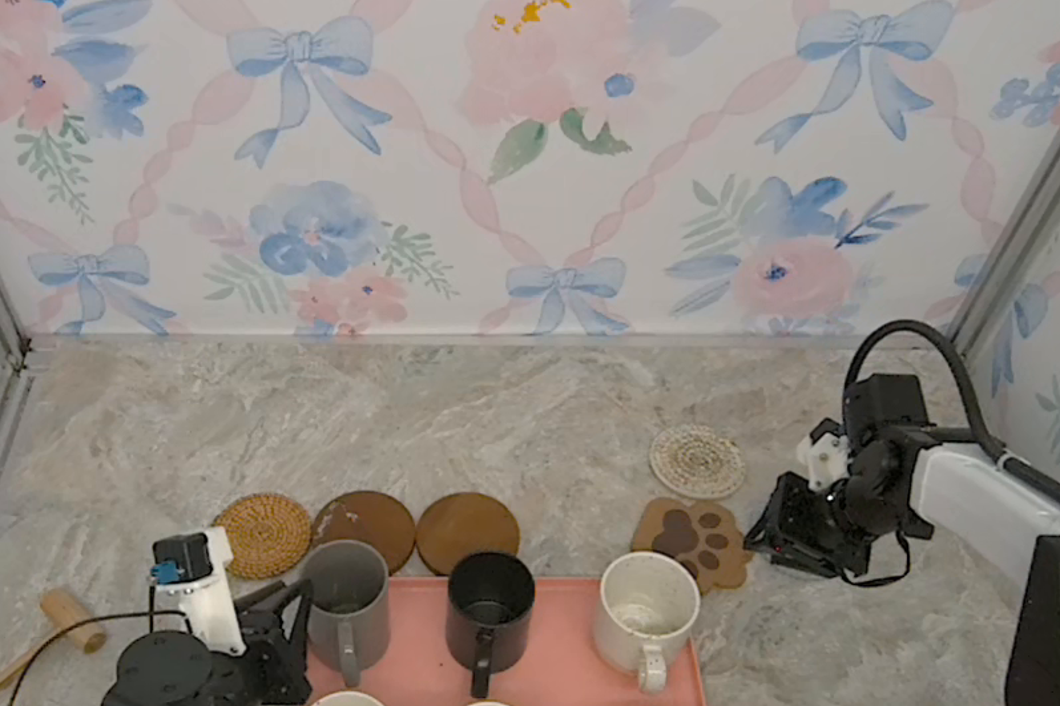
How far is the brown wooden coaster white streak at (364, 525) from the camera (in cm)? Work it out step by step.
Physical size ≈ 11.3 cm
Endpoints: (315, 507), (414, 543)
Size in the image = √((414 - 315)² + (543 - 507)²) = 105 px
Focal length ≈ 990 px
Depth = focal length · physical size / size in the image = 990 · 11.3 / 105 = 106.5 cm
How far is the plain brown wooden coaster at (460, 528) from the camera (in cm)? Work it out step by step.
Physical size ≈ 10.3 cm
Endpoints: (415, 543), (505, 513)
Size in the image = √((505 - 415)² + (543 - 513)²) = 95 px
Depth = focal length · physical size / size in the image = 990 · 10.3 / 95 = 107.3 cm
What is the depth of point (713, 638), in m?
0.982
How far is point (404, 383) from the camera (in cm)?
119.7
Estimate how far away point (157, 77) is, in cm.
100.1
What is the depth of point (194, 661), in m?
0.609
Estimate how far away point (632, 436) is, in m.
1.145
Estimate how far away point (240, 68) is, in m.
0.990
